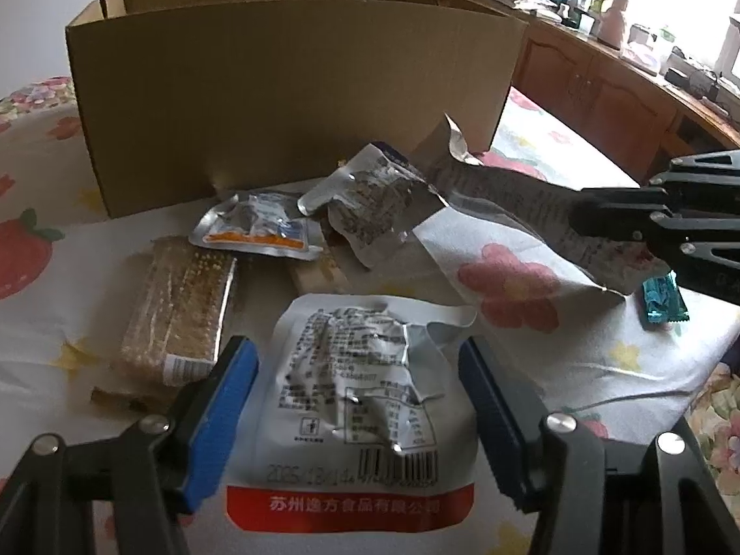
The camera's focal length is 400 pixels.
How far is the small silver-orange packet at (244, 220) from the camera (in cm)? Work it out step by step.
True size ≈ 6.3 cm
Edges: (203, 215), (317, 229)
Apparent size = √((317 − 203)² + (229 − 215)²) = 115 px
Depth = focal length × true size / apparent size = 400 × 6.3 / 115 = 21.9 cm
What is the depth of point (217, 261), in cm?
18.1
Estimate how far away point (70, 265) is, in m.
0.187
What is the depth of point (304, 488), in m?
0.086
